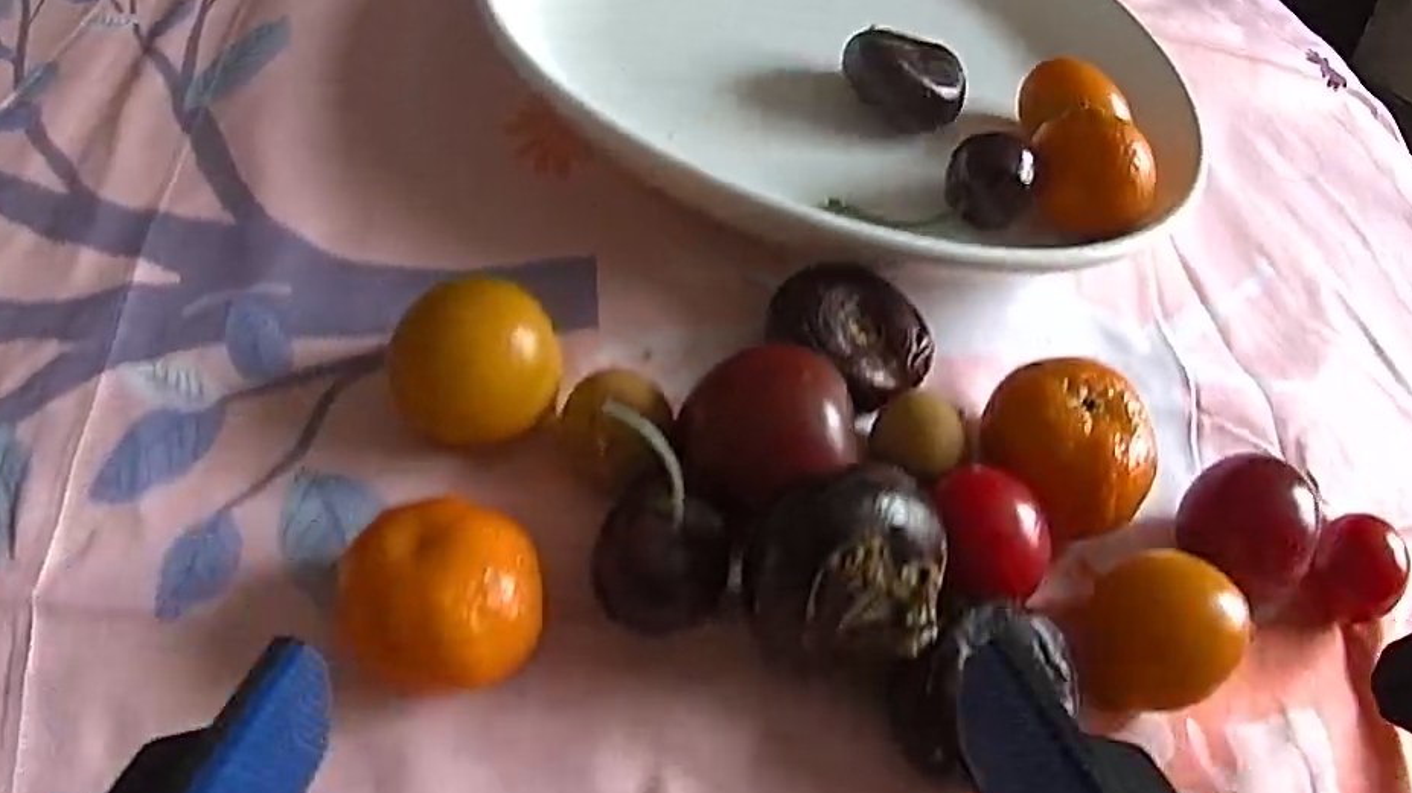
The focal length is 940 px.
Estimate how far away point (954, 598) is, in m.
0.18
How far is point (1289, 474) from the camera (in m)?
0.19
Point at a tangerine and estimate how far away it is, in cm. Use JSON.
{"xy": [439, 594], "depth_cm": 15.5}
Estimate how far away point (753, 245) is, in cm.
25.2
